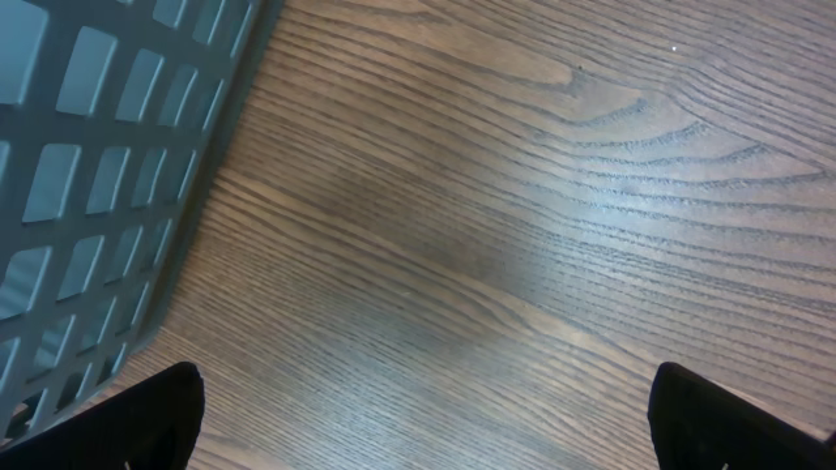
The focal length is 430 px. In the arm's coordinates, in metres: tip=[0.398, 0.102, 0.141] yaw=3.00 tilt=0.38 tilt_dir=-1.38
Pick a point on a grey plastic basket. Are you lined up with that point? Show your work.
Grey plastic basket: pixel (126, 73)
Spot straight below the gripper: (452, 270)
Error right in the image ≈ -0.106 m
Error up in the image ≈ 0.084 m
Image right, in the arm's axes = (cos(yaw), sin(yaw)) = (cos(3.00), sin(3.00)) = (-0.990, 0.141)
Image up, in the arm's axes = (-sin(yaw), cos(yaw)) = (-0.141, -0.990)
Move = error right · image right + error up · image up = -0.106 · (-0.990, 0.141) + 0.084 · (-0.141, -0.990) = (0.093, -0.098) m
Target = tip + move = (0.398, 0.102) + (0.093, -0.098) = (0.491, 0.004) m
Length of the move = √(0.093² + (-0.098)²) = 0.135 m
Lined up (within 0.02 m)? 0.135 ≥ 0.02, so no
